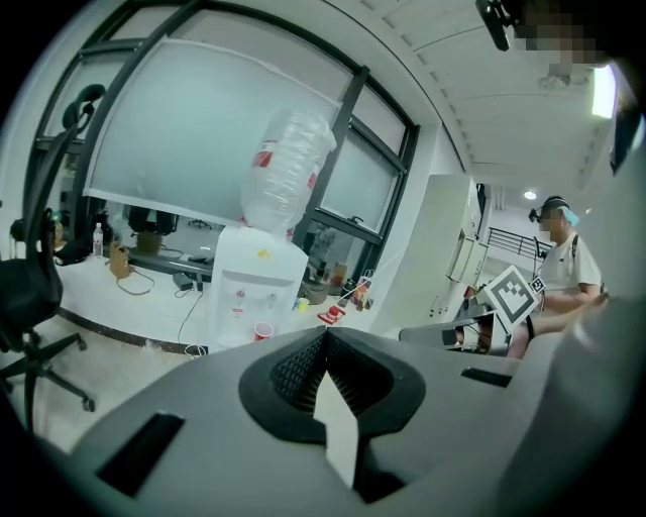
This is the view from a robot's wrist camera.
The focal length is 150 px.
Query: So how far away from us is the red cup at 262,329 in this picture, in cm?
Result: Approximately 54.5 cm
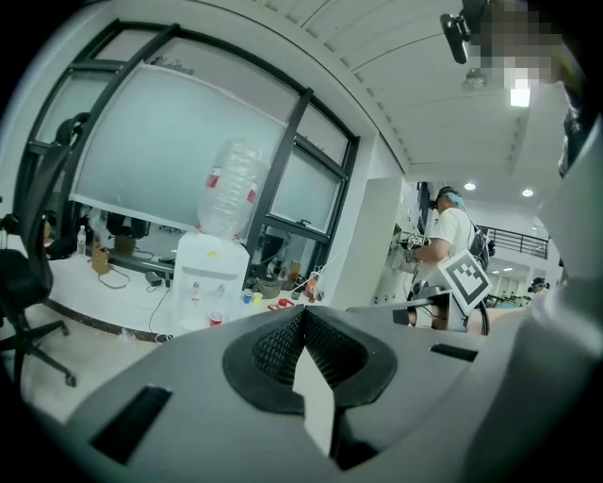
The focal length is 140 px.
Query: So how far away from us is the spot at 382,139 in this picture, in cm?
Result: Approximately 173.6 cm
